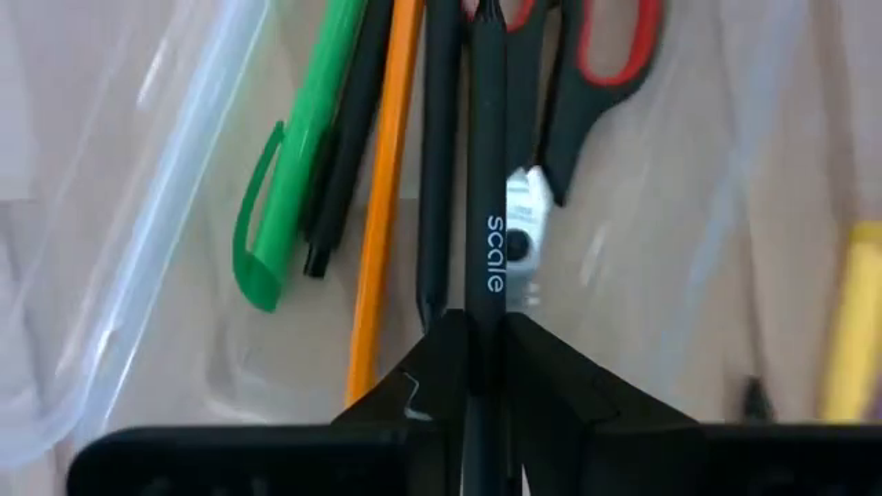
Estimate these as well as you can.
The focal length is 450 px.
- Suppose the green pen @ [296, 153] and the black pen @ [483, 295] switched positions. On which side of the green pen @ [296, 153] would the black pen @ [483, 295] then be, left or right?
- Left
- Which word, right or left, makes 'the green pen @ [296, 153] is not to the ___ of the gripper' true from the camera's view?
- Right
